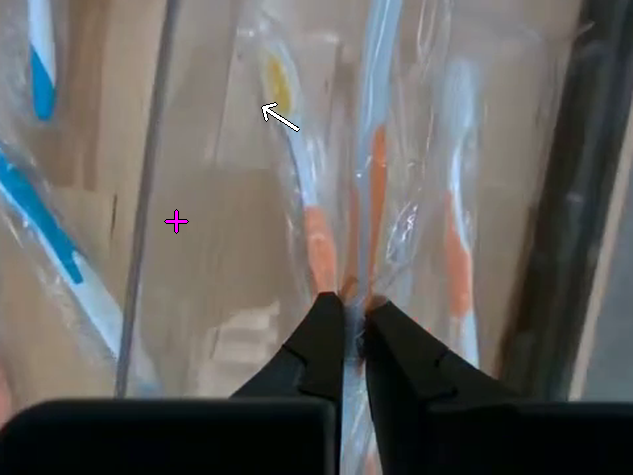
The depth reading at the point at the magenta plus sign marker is 175 millimetres.
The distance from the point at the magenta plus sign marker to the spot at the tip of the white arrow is 59 millimetres.
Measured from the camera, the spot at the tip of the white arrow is 177 millimetres away.
